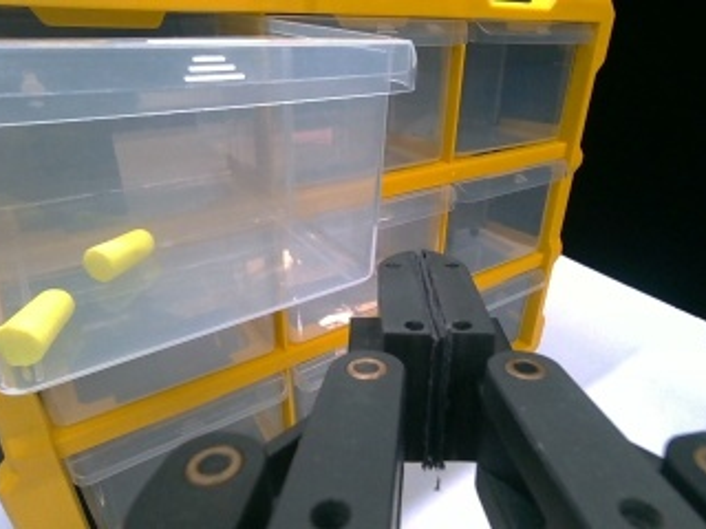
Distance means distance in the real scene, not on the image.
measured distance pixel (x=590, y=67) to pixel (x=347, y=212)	27.3 cm
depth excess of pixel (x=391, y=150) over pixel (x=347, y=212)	12.4 cm
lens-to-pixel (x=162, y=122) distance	10.9 cm
